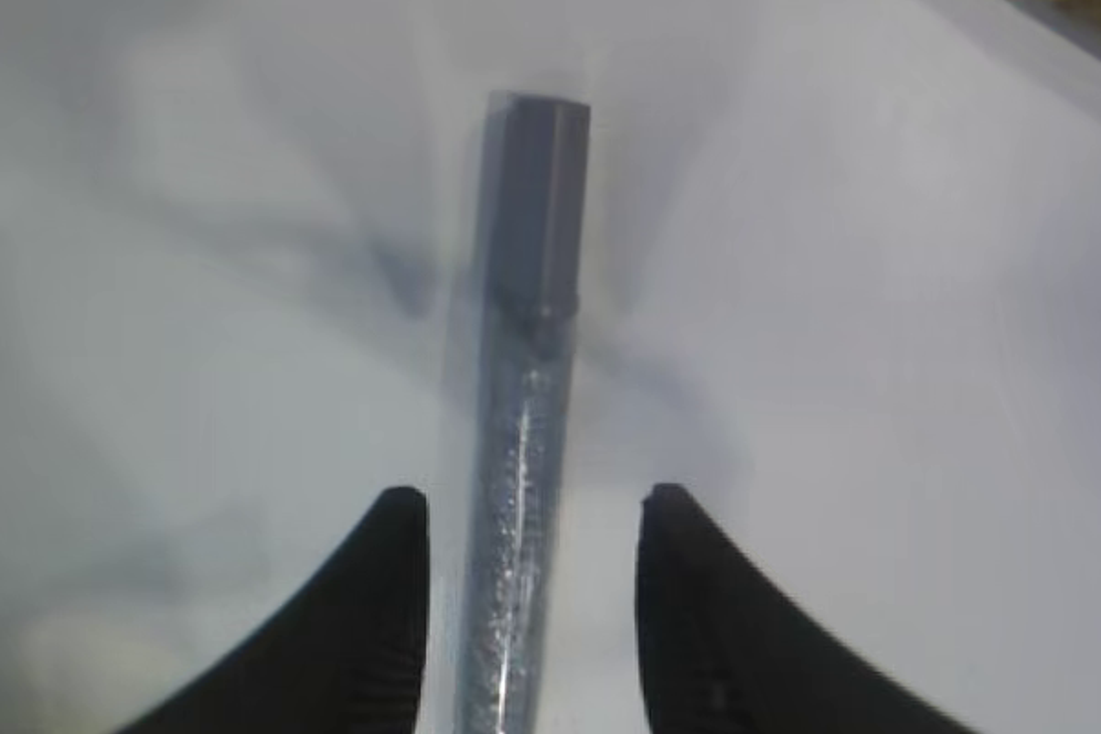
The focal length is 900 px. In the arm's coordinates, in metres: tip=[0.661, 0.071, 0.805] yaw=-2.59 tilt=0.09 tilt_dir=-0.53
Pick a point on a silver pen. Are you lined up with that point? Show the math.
Silver pen: pixel (525, 509)
Spot straight below the gripper: (539, 452)
Error right in the image ≈ -0.002 m
Error up in the image ≈ -0.011 m
Image right, in the arm's axes = (cos(yaw), sin(yaw)) = (cos(-2.59), sin(-2.59)) = (-0.852, -0.524)
Image up, in the arm's axes = (-sin(yaw), cos(yaw)) = (0.524, -0.852)
Move = error right × image right + error up × image up = -0.002 × (-0.852, -0.524) + (-0.011) × (0.524, -0.852) = (-0.004, 0.010) m
New position = tip + move = (0.661, 0.071) + (-0.004, 0.010) = (0.657, 0.081) m
Length of the move = √((-0.004)² + 0.010²) = 0.011 m
Lined up (within 0.02 m)? 0.011 < 0.02, so yes
